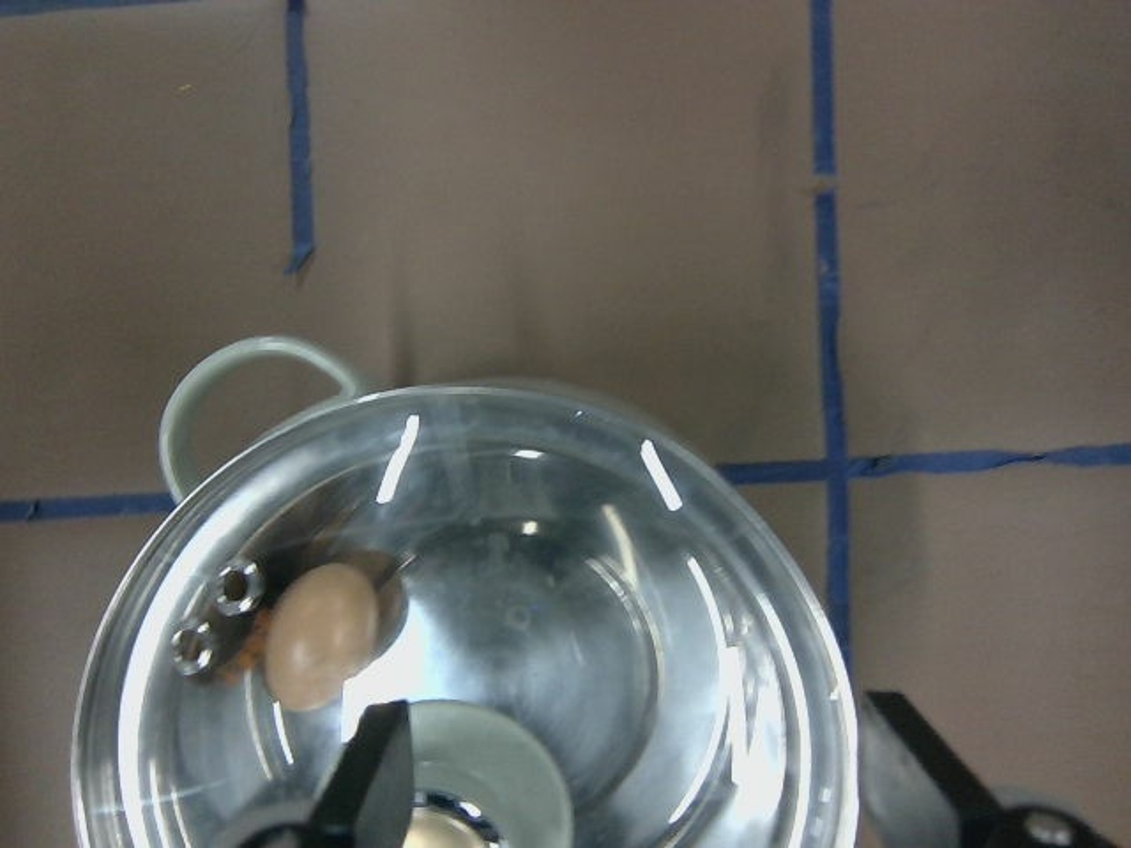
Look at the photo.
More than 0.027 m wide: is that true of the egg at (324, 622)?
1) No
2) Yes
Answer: 2)
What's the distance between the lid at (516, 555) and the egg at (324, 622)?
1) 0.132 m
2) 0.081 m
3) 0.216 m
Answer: 2)
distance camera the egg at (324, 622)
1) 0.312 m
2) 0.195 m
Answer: 1)
